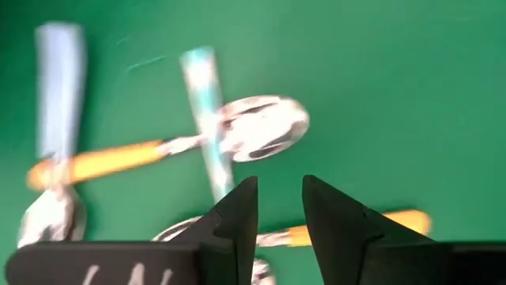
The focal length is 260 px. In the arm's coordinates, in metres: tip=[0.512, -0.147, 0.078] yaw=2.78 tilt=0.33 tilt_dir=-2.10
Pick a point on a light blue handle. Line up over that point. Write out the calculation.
Light blue handle: at (206, 112)
Spot straight below the gripper: (264, 169)
Gap right in the picture ≈ -0.039 m
Gap up in the picture ≈ 0.039 m
Picture right, in the arm's axes = (cos(yaw), sin(yaw)) = (cos(2.78), sin(2.78)) = (-0.935, 0.354)
Picture up, in the arm's axes = (-sin(yaw), cos(yaw)) = (-0.354, -0.935)
Move = gap right × picture right + gap up × picture up = -0.039 × (-0.935, 0.354) + 0.039 × (-0.354, -0.935) = (0.023, -0.050) m
Target = tip + move = (0.512, -0.147) + (0.023, -0.050) = (0.535, -0.197) m
Distance to move = √(0.023² + (-0.050)²) = 0.055 m
Lined up already (within 0.02 m)? 0.055 ≥ 0.02, so no
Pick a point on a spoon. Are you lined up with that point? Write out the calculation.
Spoon: at (261, 128)
Spot straight below the gripper: (264, 169)
Gap right in the picture ≈ -0.003 m
Gap up in the picture ≈ 0.028 m
Picture right, in the arm's axes = (cos(yaw), sin(yaw)) = (cos(2.78), sin(2.78)) = (-0.935, 0.354)
Picture up, in the arm's axes = (-sin(yaw), cos(yaw)) = (-0.354, -0.935)
Move = gap right × picture right + gap up × picture up = -0.003 × (-0.935, 0.354) + 0.028 × (-0.354, -0.935) = (-0.007, -0.027) m
Target = tip + move = (0.512, -0.147) + (-0.007, -0.027) = (0.505, -0.174) m
Distance to move = √((-0.007)² + (-0.027)²) = 0.028 m
Lined up (within 0.02 m)? 0.028 ≥ 0.02, so no
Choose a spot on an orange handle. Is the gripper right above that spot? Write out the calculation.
Orange handle: at (103, 161)
Spot straight below the gripper: (264, 169)
Gap right in the picture ≈ -0.110 m
Gap up in the picture ≈ 0.006 m
Picture right, in the arm's axes = (cos(yaw), sin(yaw)) = (cos(2.78), sin(2.78)) = (-0.935, 0.354)
Picture up, in the arm's axes = (-sin(yaw), cos(yaw)) = (-0.354, -0.935)
Move = gap right × picture right + gap up × picture up = -0.110 × (-0.935, 0.354) + 0.006 × (-0.354, -0.935) = (0.101, -0.045) m
Target = tip + move = (0.512, -0.147) + (0.101, -0.045) = (0.613, -0.192) m
Distance to move = √(0.101² + (-0.045)²) = 0.111 m
Lined up (within 0.02 m)? 0.111 ≥ 0.02, so no
